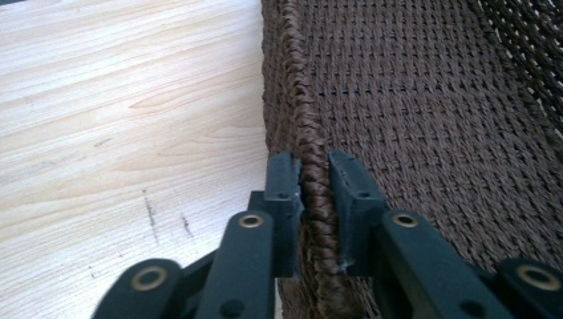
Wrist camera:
dist the spot at (380, 133) to the spot at (79, 258) (inches):
9.2
closer one (the spot at (79, 258), the spot at (97, 96)):
spot at (79, 258)
sensor-to-spot at (336, 124) distance (inches):
9.4
range to the spot at (35, 144) (inches):
8.8
